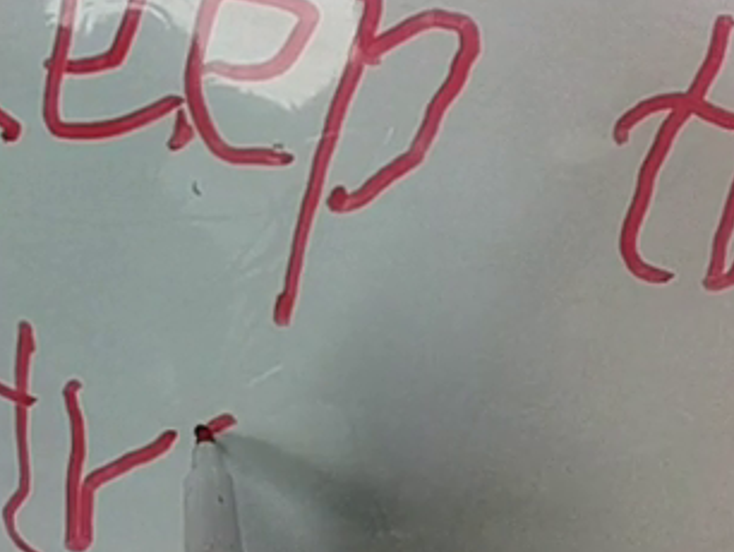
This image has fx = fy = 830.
Who's closer to the camera, point <185, 459> or point <413, 78>? point <413, 78>
What's the range from the camera to point <190, 186>? Answer in cm. No need to be exact. Write numbers in words. thirteen centimetres
Could you tell me how far apart point <396, 94> and point <106, 166> really are? Answer in cm. No need to be exact. Write numbers in words. five centimetres
I'd like the distance from the camera to point <17, 308>. Answer in cm. No need to be exact. Write numbers in words. fourteen centimetres
How far does the camera sit from point <682, 421>? Answer in cm. No need to be exact. Write numbers in words. thirteen centimetres
Estimate the distance between the camera and point <396, 94>. Answer in cm. No need to be exact. Write numbers in words. twelve centimetres
What's the length of the vector from point <682, 421> to point <190, 186>? Answer in cm. No need to be exact. Write numbers in words. nine centimetres
Guess how far point <106, 166> is from the lens. Answer in cm. No need to be exact. Write numbers in words. thirteen centimetres
